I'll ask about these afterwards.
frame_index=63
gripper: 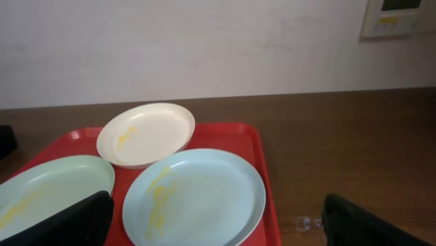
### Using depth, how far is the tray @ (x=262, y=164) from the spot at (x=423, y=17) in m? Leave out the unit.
0.543

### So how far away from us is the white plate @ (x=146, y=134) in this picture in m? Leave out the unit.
0.455

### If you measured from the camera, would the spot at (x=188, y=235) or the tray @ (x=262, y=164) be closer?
spot at (x=188, y=235)

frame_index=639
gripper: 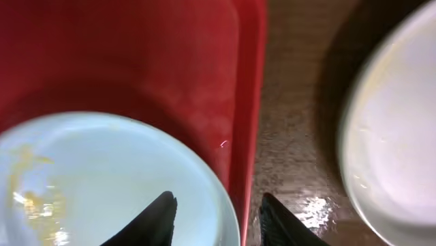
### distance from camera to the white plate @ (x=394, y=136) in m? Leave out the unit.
0.170

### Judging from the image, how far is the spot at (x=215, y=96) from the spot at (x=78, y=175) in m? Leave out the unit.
0.119

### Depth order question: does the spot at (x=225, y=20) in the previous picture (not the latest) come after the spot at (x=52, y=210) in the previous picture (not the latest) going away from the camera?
yes

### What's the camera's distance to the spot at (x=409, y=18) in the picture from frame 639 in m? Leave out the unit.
0.140

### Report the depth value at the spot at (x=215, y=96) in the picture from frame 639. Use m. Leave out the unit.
0.165

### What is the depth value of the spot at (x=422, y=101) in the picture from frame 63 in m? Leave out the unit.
0.523

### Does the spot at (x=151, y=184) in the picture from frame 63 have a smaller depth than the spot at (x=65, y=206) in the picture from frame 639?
no

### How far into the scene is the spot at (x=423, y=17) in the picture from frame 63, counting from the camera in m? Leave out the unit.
0.515

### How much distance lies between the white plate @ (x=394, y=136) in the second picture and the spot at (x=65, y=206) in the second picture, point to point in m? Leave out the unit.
0.262

